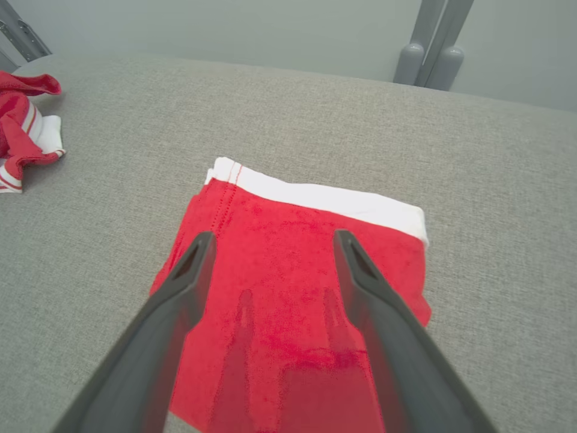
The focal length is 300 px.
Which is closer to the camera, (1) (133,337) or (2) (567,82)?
(1) (133,337)

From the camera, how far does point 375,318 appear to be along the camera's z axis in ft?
0.248

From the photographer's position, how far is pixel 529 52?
0.503 meters

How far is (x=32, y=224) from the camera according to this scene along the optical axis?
0.261m

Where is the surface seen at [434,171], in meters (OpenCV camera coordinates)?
(0.126, -0.039, 0.267)

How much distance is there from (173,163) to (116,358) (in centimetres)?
24.9

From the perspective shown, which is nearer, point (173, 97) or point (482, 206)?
point (482, 206)

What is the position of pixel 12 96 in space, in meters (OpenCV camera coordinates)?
(-0.293, -0.128, 0.280)

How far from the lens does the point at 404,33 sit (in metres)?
0.532

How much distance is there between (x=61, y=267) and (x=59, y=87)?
0.241 metres

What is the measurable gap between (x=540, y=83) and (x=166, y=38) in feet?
2.507

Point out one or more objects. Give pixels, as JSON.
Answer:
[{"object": "red cloth", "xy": [299, 270]}]

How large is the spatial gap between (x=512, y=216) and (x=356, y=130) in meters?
0.147

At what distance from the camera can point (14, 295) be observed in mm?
234

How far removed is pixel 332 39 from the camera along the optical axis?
0.572 meters

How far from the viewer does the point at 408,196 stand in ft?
0.837

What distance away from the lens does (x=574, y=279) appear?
222mm

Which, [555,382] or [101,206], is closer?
[555,382]
